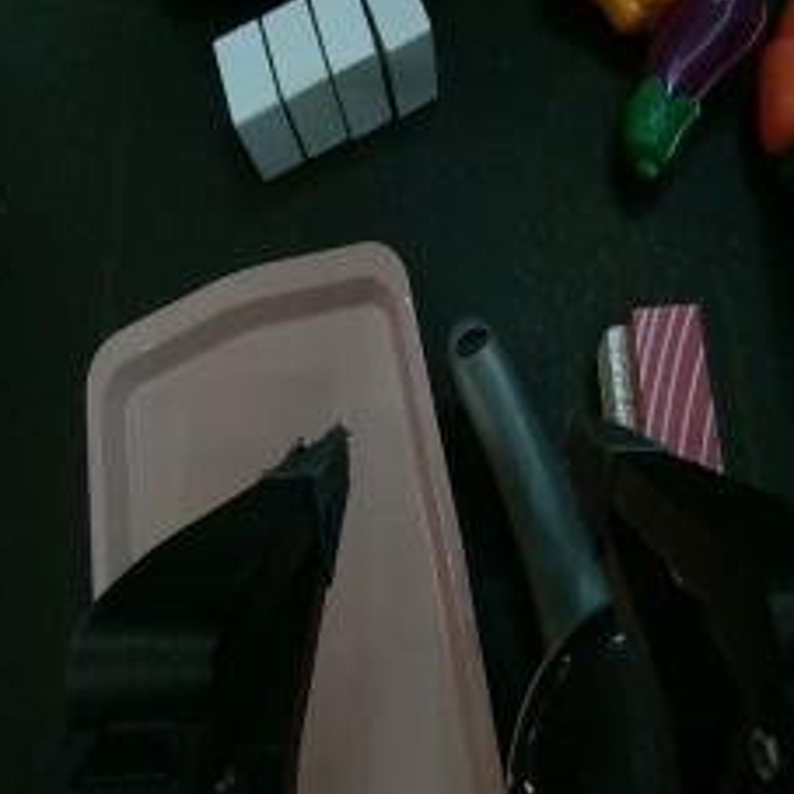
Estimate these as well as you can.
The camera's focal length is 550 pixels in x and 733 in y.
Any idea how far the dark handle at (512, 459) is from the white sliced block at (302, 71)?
Just about 15.3 cm.
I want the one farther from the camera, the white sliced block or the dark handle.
I think the white sliced block.
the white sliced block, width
About 2.1 cm, judging by the image.
